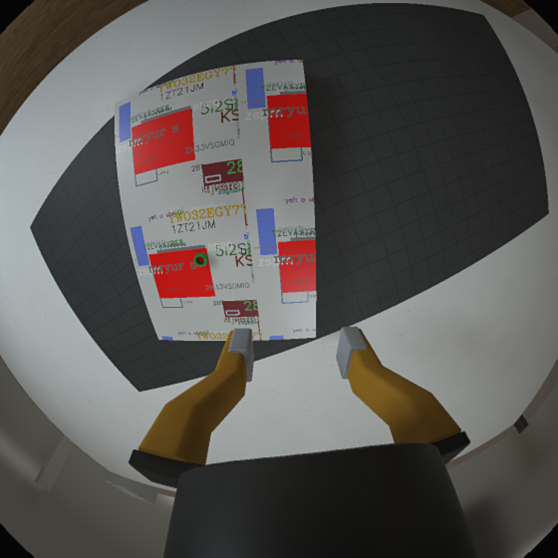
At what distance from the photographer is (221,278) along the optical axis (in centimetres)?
17.9

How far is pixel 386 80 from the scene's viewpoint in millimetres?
129

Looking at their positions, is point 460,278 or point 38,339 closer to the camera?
point 460,278

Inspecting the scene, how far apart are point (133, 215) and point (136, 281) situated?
0.253 feet

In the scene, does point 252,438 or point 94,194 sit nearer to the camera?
point 94,194

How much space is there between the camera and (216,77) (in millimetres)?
117

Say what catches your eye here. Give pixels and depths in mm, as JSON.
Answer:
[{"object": "nut", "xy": [198, 262], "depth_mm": 171}, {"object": "book", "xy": [221, 201], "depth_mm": 156}]

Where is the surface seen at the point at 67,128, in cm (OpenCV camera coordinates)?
(-23.3, -16.6, 13.6)

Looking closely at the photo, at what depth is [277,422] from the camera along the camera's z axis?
11.51 inches

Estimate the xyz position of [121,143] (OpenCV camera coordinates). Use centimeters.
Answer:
(-12.9, -11.0, 13.4)

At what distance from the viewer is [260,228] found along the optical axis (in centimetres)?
16.3

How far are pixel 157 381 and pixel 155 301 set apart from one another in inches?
5.95

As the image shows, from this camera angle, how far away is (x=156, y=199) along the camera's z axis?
0.15m

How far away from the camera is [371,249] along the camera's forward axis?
0.19m

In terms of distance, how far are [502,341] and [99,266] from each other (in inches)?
22.68

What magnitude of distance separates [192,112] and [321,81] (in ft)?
0.34

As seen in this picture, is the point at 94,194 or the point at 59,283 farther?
the point at 59,283

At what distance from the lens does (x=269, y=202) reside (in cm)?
15.6
